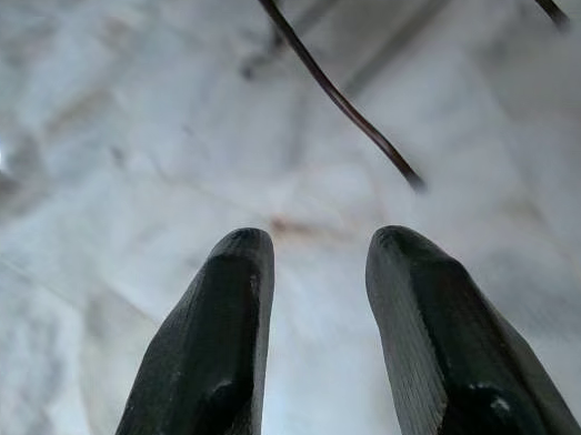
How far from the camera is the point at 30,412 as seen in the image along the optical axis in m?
1.03

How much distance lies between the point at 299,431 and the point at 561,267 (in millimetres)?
553

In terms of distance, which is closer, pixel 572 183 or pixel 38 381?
pixel 572 183

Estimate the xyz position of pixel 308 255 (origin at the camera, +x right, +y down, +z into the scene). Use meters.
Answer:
(0.037, 0.080, 0.934)

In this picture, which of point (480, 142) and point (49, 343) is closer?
point (480, 142)

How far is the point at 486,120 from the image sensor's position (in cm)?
93.0

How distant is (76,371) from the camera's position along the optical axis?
3.372 ft

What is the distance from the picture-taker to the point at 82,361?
1033mm

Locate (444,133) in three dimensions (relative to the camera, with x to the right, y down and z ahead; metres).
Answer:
(0.324, -0.175, 0.949)

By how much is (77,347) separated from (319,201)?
660mm

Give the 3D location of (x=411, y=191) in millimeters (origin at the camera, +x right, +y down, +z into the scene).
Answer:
(245, -52, 918)

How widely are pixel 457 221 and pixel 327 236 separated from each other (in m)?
0.26

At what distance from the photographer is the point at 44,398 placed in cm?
102.9

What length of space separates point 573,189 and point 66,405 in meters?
1.13

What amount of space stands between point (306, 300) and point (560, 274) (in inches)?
18.35

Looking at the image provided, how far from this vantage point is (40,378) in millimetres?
1061

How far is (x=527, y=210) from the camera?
0.85 meters

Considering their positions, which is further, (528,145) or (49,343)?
(49,343)

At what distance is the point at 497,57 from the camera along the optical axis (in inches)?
38.86

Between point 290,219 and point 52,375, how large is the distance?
664 mm

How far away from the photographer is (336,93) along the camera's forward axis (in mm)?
899
